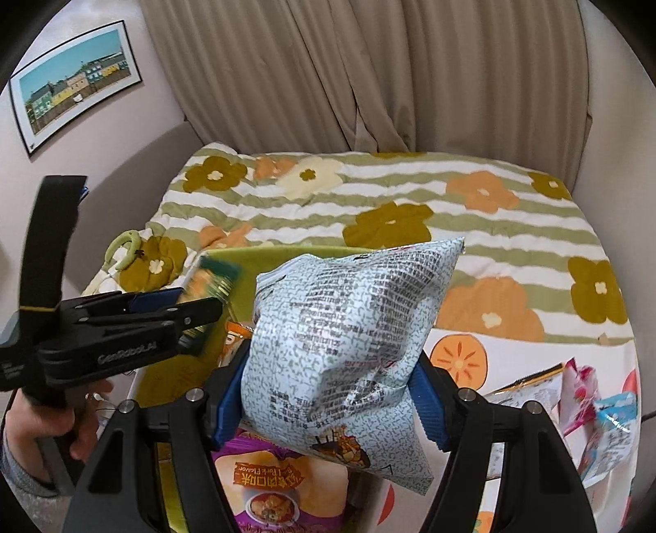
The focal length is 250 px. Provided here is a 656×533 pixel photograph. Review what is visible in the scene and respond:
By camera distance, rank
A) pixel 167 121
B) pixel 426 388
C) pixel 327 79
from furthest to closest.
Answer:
pixel 167 121 > pixel 327 79 > pixel 426 388

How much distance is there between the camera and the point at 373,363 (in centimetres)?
7.9

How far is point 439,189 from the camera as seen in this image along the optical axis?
0.787m

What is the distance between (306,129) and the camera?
1.159m

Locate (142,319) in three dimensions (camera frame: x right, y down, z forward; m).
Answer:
(-0.107, 0.023, 0.115)

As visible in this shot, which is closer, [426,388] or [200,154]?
[426,388]

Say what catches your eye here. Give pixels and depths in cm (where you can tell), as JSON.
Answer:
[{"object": "white persimmon cloth", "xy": [459, 353], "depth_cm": 28.0}, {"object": "purple pork-flavor bag", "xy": [283, 488], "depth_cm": 12.0}, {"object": "pale blue printed snack bag", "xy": [349, 349], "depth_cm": 7.2}, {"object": "green packet", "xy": [213, 279]}]

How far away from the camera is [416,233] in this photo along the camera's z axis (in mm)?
673

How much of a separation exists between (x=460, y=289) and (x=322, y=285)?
54.7 cm

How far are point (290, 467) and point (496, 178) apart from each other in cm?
106.7

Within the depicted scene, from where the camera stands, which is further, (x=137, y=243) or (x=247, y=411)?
(x=137, y=243)

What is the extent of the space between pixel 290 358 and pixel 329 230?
0.697 metres

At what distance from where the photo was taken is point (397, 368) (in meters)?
0.087

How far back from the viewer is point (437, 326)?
0.506 metres

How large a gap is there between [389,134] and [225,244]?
0.859 metres

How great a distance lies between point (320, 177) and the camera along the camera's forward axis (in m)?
0.934

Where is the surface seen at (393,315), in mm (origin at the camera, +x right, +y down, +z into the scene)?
(21, 12, 81)

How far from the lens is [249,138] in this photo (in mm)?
1226
